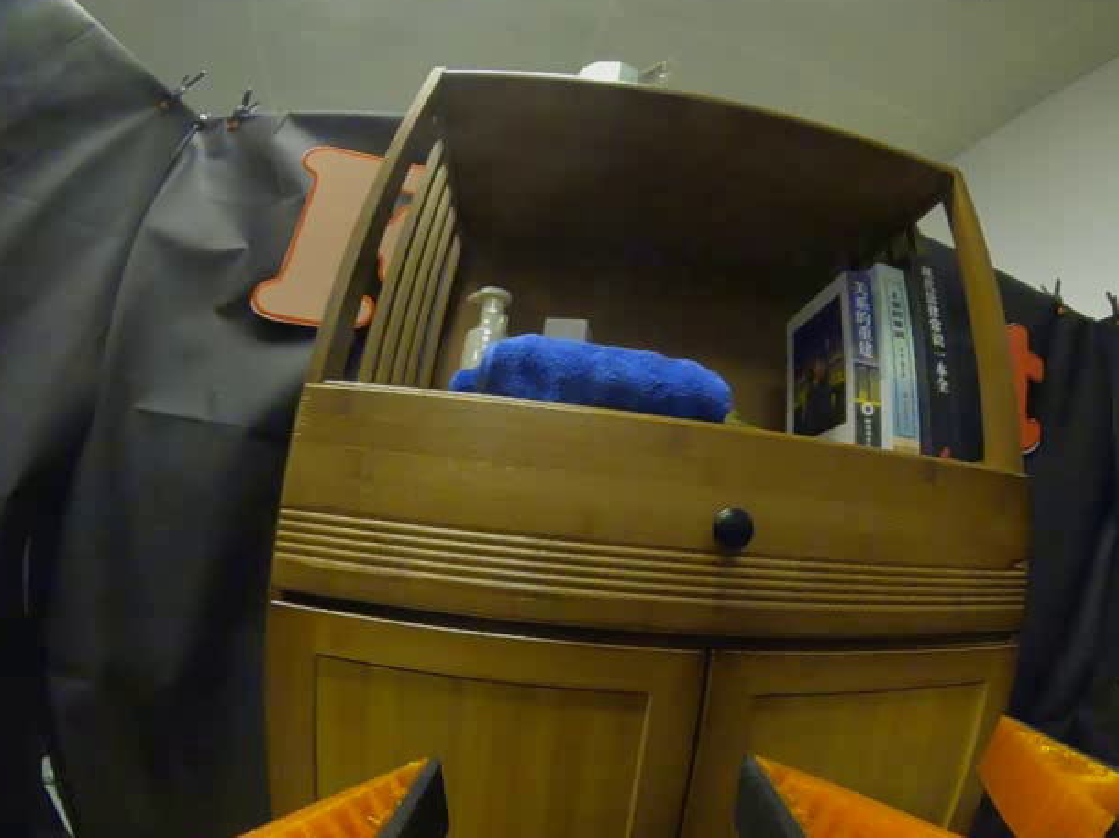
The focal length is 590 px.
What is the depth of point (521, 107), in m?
0.487
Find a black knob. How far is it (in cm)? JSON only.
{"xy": [732, 527], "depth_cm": 32.4}
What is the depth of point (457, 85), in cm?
45.3
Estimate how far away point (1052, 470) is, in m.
0.770
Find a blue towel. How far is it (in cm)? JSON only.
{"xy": [595, 373], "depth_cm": 37.7}
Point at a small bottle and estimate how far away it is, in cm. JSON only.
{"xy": [487, 325], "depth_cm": 59.5}
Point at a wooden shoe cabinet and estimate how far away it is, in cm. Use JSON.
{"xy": [650, 486], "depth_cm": 33.6}
